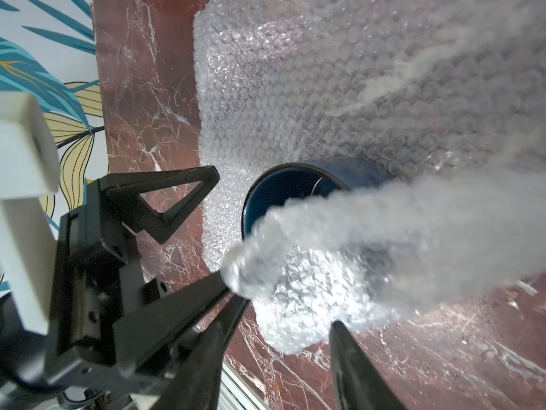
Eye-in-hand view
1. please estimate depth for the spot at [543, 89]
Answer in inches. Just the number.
5
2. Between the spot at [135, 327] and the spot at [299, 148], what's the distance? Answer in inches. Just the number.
7
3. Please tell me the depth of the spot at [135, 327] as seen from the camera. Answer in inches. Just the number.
4
